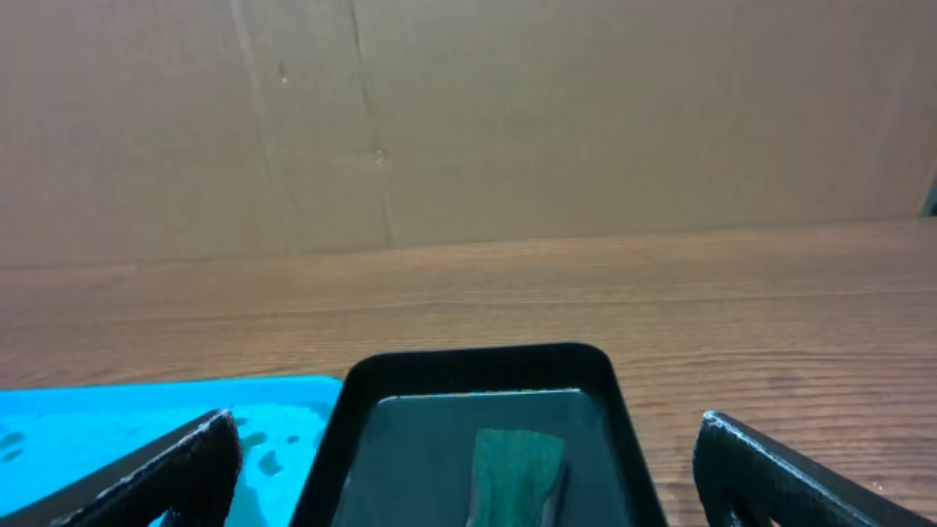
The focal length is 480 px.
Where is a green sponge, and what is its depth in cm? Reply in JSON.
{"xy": [519, 463], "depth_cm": 28.6}
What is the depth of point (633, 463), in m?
0.27
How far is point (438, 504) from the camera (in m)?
0.28
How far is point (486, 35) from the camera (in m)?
0.54
